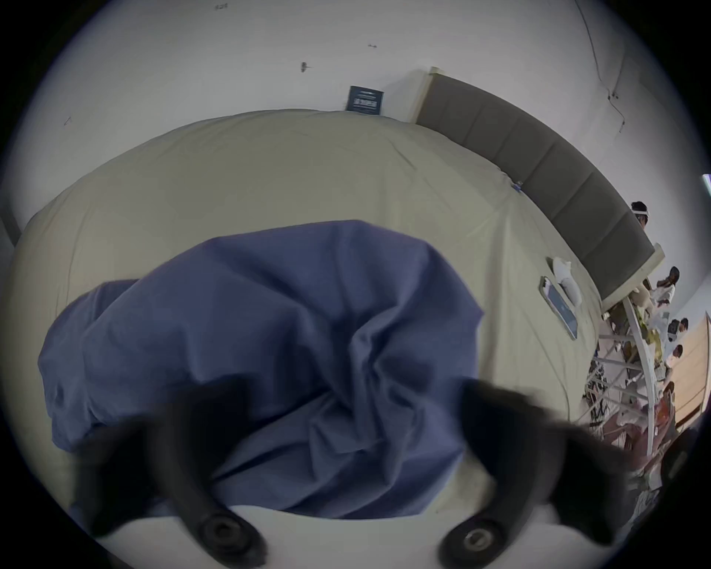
[INFO] camera-to-surface at <401, 158> distance (cm): 38.3
[INFO] the surface at <289, 132> observed depth (cm): 35.8
[INFO] the surface at <489, 329> camera depth (cm): 19.2
